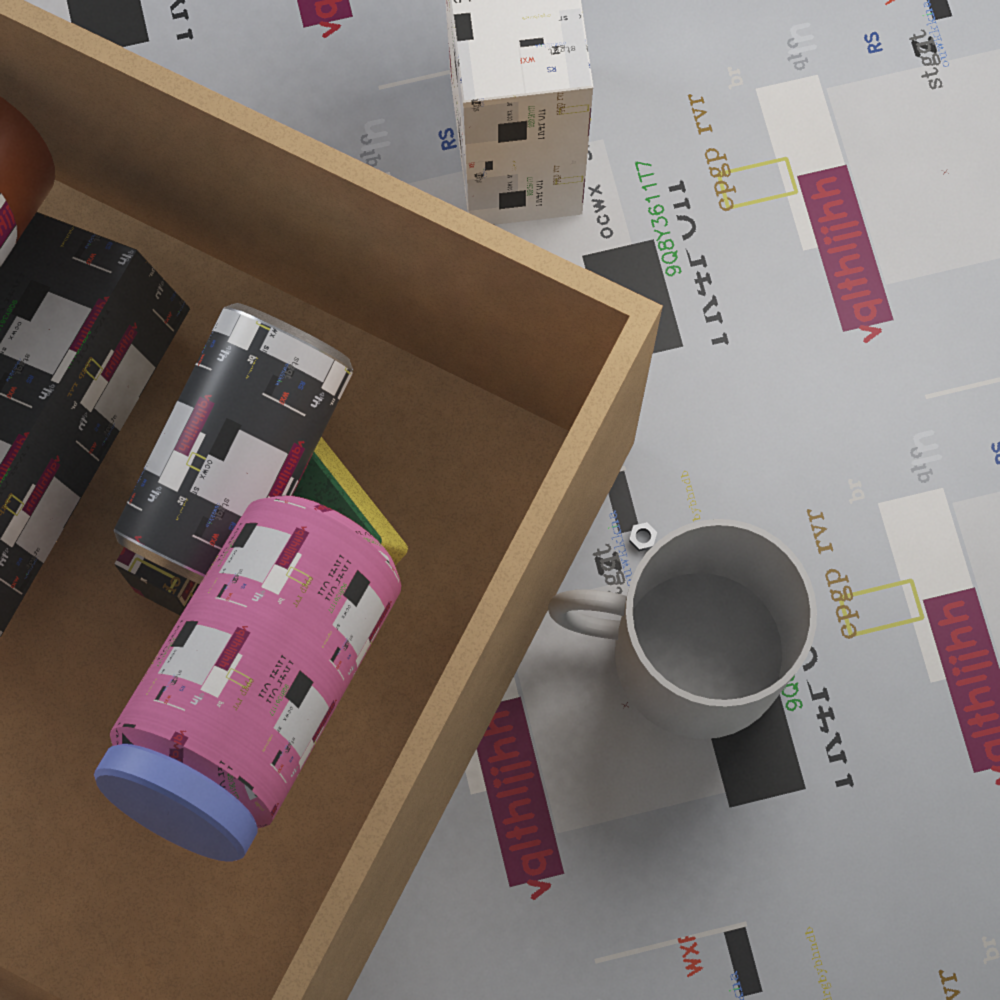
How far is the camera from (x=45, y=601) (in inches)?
43.69

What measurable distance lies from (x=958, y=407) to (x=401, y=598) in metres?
0.315

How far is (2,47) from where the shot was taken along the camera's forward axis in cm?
99.8

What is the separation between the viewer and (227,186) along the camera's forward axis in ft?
3.370

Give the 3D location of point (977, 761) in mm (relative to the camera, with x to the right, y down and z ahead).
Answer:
(245, 134, 1090)

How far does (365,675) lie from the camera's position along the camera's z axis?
3.606ft

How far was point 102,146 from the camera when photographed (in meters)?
1.067

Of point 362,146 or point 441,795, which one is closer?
point 441,795

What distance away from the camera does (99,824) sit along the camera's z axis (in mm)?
1081

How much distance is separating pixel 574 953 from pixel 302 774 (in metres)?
0.165

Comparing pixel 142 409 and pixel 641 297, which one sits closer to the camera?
pixel 641 297

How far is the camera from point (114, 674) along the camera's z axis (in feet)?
3.609

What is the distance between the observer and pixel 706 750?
1.092 metres

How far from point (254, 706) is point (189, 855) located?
23.9 cm

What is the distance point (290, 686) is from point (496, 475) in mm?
279

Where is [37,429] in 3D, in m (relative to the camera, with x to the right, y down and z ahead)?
(-0.223, -0.034, 1.022)
